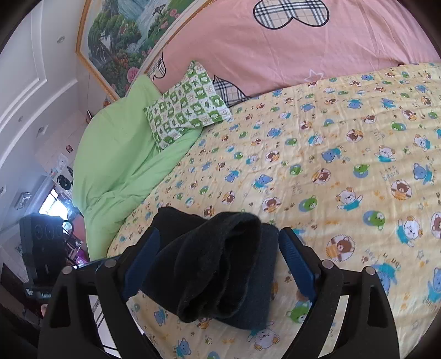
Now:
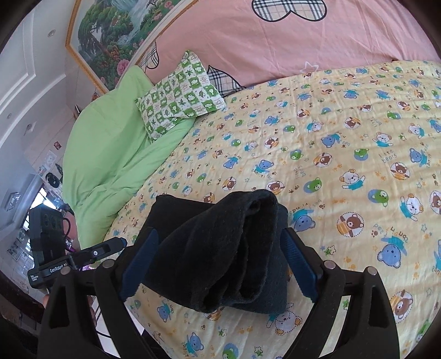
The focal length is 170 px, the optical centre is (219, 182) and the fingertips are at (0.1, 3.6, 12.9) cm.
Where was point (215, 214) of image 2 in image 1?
[202, 233]
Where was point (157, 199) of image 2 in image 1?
[158, 211]
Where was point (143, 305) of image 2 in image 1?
[142, 309]
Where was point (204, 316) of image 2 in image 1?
[194, 324]
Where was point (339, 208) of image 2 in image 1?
[331, 230]
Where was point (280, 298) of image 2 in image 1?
[260, 316]
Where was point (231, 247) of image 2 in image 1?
[211, 266]
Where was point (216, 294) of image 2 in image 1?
[196, 307]
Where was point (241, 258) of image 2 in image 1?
[223, 277]
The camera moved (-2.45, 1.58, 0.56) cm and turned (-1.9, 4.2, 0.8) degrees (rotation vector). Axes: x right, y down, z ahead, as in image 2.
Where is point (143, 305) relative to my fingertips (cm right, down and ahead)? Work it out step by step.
Match in image 1: (142, 309)
Lens distortion: too large to triangulate
Depth ≈ 22.7 cm
Right of the camera ≈ -13.8 cm
Down from the camera ≈ 22.2 cm
Offset = (right, down, depth) − fingertips = (-13.8, 22.2, 22.7) − (0.1, 3.6, 12.9) = (-13.9, 18.6, 9.8) cm
Would the fingertips close on that exact spot? no
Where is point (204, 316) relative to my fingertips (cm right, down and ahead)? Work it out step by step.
Match in image 1: (194, 324)
Lens distortion: too large to triangulate
Depth ≈ 16.9 cm
Right of the camera ≈ -1.8 cm
Down from the camera ≈ 17.2 cm
Offset = (right, down, depth) − fingertips = (-1.8, 17.2, 16.9) − (0.1, 3.6, 12.9) = (-1.9, 13.6, 4.0) cm
Would the fingertips close on that exact spot? no
